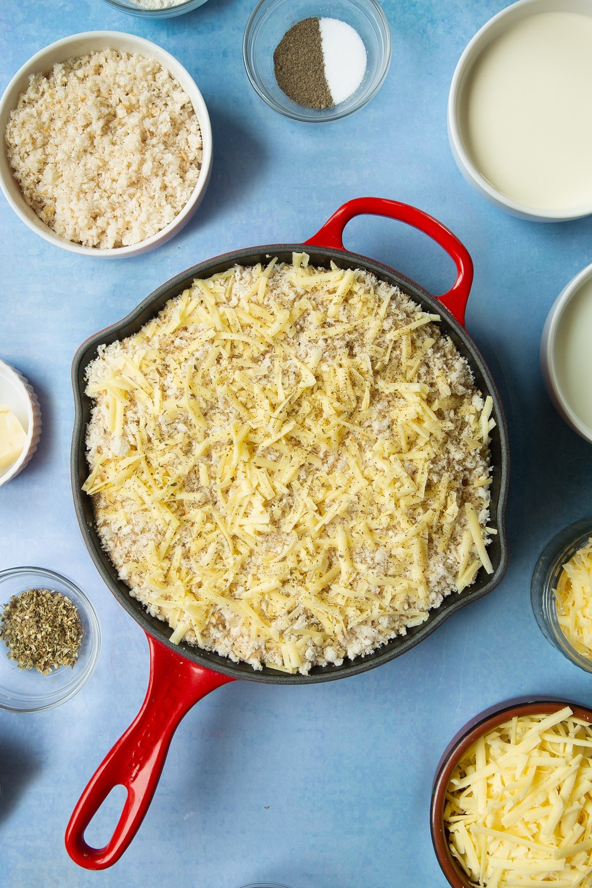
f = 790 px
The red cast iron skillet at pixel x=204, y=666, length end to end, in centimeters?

Somewhere around 45 centimeters.

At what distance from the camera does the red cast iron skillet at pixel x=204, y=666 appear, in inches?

About 19 inches from the camera.

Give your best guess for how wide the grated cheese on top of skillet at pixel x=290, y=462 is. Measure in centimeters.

Close to 24 centimeters.

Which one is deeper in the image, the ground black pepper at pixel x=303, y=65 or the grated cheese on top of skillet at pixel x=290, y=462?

The ground black pepper lies farther out.

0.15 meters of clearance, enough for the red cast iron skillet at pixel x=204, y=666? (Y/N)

N

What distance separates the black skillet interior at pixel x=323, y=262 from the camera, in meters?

The camera is 0.49 meters from the black skillet interior at pixel x=323, y=262.

